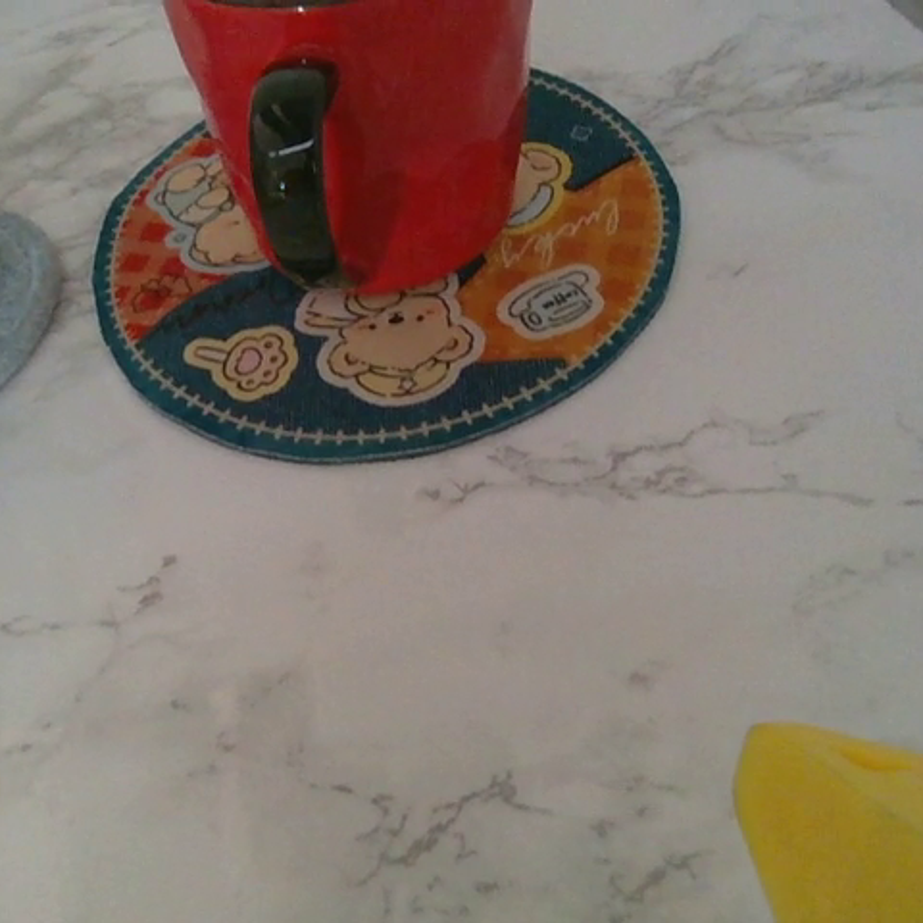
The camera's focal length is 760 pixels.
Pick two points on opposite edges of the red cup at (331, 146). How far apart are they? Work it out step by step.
True size ≈ 7.7 cm
Edges: (220, 146), (518, 146)
Apparent size = 518 - 220 = 298 px
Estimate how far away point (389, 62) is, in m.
0.15
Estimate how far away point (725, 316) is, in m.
0.20
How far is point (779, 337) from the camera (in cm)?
19.6
